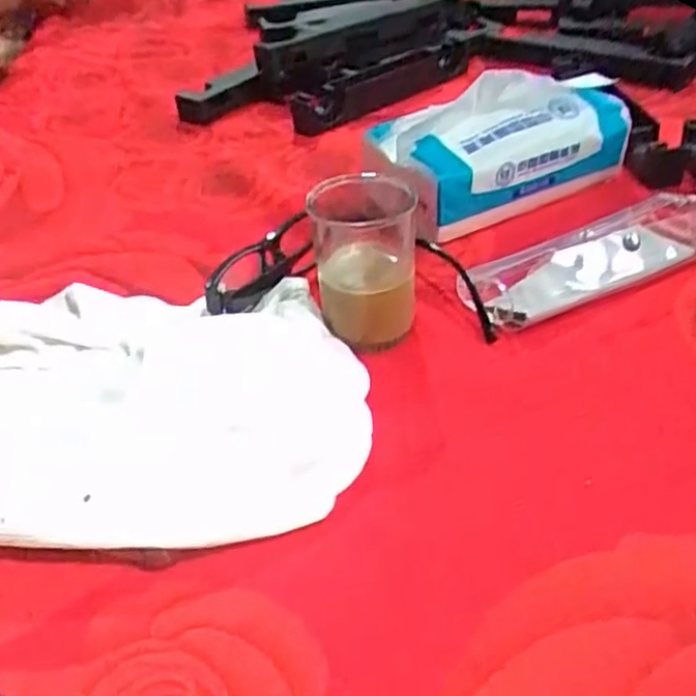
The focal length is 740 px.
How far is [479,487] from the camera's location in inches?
12.31

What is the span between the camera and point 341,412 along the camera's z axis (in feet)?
1.103

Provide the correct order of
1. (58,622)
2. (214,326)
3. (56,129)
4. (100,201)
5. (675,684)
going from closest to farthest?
(675,684)
(58,622)
(214,326)
(100,201)
(56,129)

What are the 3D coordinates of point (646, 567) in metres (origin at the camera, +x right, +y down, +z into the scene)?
(0.112, 0.082, 0.279)

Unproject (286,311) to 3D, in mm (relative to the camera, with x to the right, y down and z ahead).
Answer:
(-31, -19, 377)

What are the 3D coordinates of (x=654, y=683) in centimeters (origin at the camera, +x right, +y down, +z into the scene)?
(10.2, 11.1, 24.6)

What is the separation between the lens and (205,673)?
262 mm

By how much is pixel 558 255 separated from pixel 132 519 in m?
0.270

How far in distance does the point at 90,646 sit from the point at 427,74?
0.540 m

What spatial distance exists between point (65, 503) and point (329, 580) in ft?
0.357

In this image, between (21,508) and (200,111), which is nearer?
(21,508)

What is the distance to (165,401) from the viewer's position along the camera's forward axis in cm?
32.9

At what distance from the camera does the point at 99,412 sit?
33.2 cm

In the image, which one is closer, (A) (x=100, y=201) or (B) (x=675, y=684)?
(B) (x=675, y=684)

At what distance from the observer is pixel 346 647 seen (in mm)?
266

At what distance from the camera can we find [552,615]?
26.7 centimetres

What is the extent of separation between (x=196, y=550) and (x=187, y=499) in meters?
0.021

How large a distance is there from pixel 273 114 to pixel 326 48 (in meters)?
0.071

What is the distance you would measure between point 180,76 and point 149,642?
645mm

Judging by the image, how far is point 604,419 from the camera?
337 mm

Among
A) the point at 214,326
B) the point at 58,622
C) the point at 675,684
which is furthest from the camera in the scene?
the point at 214,326

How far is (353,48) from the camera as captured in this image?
645 millimetres
